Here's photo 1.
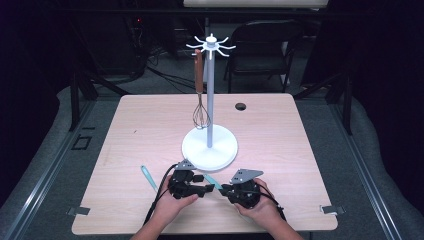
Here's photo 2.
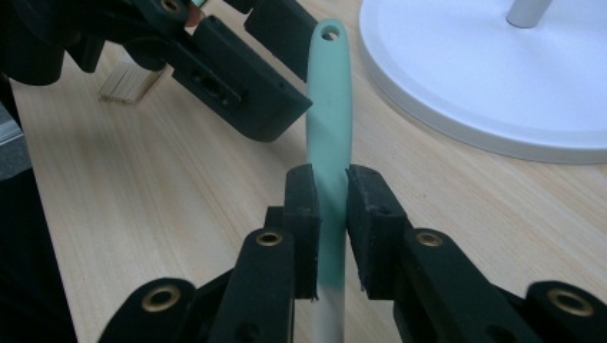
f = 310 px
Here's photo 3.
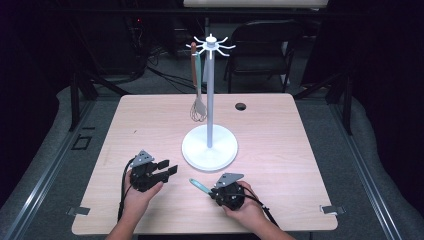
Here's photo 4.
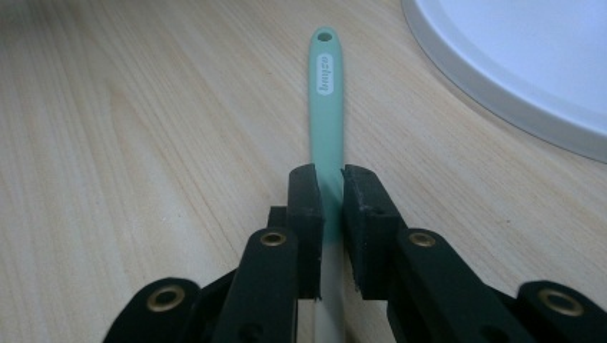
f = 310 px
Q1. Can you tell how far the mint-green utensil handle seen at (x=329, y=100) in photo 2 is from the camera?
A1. ~9.8 centimeters

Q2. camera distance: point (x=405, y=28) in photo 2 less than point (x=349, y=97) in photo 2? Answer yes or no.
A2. No

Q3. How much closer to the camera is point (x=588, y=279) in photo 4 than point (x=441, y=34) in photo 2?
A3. 10.0 centimeters

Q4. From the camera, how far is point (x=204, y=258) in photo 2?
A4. ~14.5 centimeters

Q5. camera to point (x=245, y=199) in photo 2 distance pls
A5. ~16.0 centimeters

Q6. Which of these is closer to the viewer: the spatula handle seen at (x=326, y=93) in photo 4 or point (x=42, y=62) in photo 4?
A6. The spatula handle seen at (x=326, y=93) in photo 4

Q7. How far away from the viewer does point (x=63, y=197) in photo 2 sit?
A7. ~17.0 centimeters

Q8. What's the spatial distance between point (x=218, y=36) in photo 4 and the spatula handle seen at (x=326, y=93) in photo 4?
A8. ~7.1 centimeters

